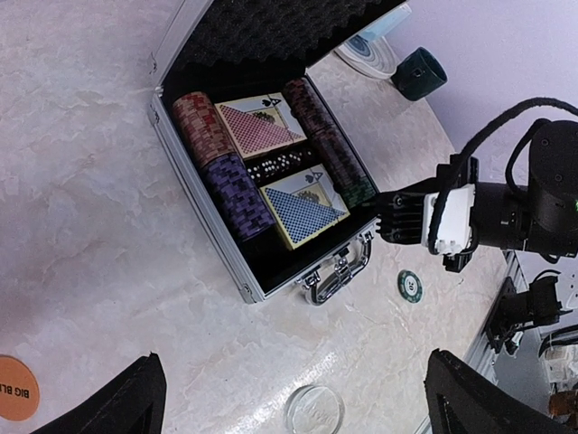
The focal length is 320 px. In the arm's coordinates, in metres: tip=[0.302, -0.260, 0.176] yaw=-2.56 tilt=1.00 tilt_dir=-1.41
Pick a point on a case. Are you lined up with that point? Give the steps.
Case: at (228, 50)
Where the gripper would land if lowered vertically: (179, 359)
Offset right in the image ≈ -0.007 m (as if seen from straight overhead; perspective puts the point's pixel right of the landing spot)
Offset up in the image ≈ 0.264 m
Image right, in the arm's axes = (cos(yaw), sin(yaw)) = (cos(-2.56), sin(-2.56)) = (-0.836, -0.549)
Image up, in the arm's axes = (-sin(yaw), cos(yaw)) = (0.549, -0.836)
Move = offset right × image right + offset up × image up = -0.007 × (-0.836, -0.549) + 0.264 × (0.549, -0.836) = (0.151, -0.217) m
Goal = tip + move = (0.302, -0.260) + (0.151, -0.217) = (0.453, -0.477) m
Length of the move = √(0.151² + (-0.217)²) = 0.264 m
Lined up (within 0.02 m)? 0.264 ≥ 0.02, so no
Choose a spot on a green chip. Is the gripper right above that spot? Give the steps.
Green chip: at (410, 287)
Where the gripper would land if lowered vertically: (179, 359)
Offset right in the image ≈ 0.282 m
Offset up in the image ≈ 0.081 m
Image right, in the arm's axes = (cos(yaw), sin(yaw)) = (cos(-2.56), sin(-2.56)) = (-0.836, -0.549)
Image up, in the arm's axes = (-sin(yaw), cos(yaw)) = (0.549, -0.836)
Move = offset right × image right + offset up × image up = 0.282 × (-0.836, -0.549) + 0.081 × (0.549, -0.836) = (-0.191, -0.223) m
Goal = tip + move = (0.302, -0.260) + (-0.191, -0.223) = (0.111, -0.483) m
Length of the move = √((-0.191)² + (-0.223)²) = 0.294 m
Lined up (within 0.02 m)? 0.294 ≥ 0.02, so no
